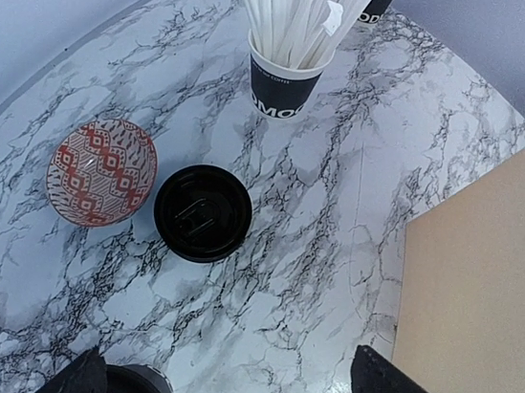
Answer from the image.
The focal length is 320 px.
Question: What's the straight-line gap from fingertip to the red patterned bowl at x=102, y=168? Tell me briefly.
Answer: The fingertips are 11.9 in from the red patterned bowl.

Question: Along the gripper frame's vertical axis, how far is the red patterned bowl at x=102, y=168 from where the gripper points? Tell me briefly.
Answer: Shift 0.9 in down.

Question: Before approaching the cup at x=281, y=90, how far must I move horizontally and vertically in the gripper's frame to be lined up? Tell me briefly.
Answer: You'd move 2.2 in right and 2.3 in up.

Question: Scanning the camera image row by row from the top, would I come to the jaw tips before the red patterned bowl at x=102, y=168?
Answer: No.

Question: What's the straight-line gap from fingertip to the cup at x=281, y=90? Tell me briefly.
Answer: The fingertips are 11.1 in from the cup at x=281, y=90.

